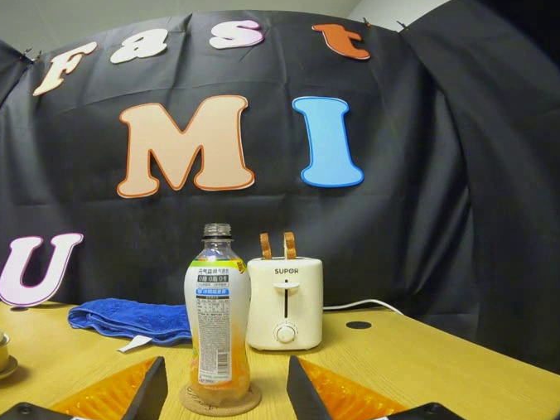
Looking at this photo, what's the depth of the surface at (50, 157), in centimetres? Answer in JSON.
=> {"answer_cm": 65.8}
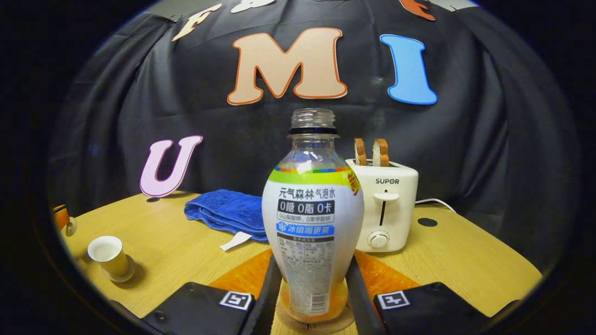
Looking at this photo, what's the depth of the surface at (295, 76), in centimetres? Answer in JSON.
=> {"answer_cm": 49.6}
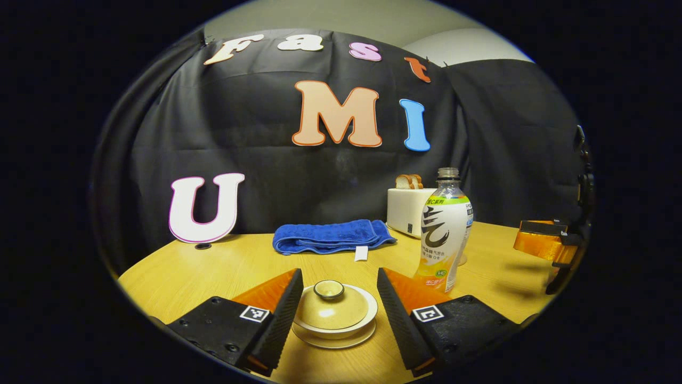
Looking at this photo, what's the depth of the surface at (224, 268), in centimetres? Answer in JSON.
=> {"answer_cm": 26.1}
